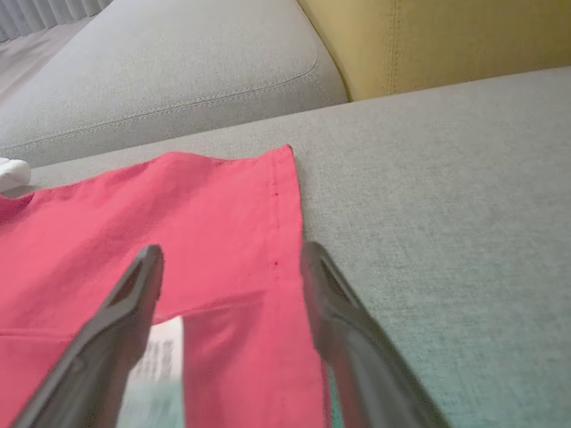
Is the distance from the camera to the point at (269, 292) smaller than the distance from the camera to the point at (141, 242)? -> Yes
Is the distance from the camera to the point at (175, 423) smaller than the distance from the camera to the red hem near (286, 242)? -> Yes
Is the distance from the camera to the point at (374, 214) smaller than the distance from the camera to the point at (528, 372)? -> No
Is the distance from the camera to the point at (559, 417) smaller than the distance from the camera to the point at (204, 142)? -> Yes
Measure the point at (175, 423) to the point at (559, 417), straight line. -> The straight-line distance between the point at (175, 423) and the point at (559, 417) is 11.7 cm.
